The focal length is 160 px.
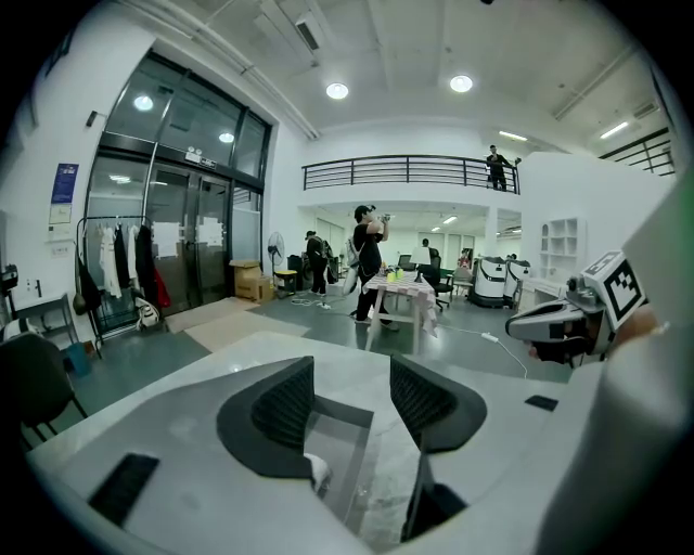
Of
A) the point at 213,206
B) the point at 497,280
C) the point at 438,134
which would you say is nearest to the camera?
the point at 213,206

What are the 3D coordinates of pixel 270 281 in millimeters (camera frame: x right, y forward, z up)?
(-1586, 3067, -62)

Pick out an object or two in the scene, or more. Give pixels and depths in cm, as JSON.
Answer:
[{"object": "box", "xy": [346, 411], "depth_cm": 23.5}]

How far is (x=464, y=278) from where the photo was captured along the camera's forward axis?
10.792 ft

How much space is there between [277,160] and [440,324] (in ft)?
15.960

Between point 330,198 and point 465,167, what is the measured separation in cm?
367.0

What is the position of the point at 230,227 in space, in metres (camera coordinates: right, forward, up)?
(-2.404, 2.786, 1.025)

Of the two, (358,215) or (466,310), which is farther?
(466,310)

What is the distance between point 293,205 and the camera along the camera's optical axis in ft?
13.855

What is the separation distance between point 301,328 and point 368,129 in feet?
17.383

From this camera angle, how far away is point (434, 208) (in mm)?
3985

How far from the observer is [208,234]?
2.380m

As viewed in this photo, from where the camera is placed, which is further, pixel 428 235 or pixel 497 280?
pixel 428 235

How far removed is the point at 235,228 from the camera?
297.1cm

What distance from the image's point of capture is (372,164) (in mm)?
3801

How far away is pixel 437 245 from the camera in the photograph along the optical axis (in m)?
6.165

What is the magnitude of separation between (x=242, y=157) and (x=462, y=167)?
5273 mm

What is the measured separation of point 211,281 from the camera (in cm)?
254.7
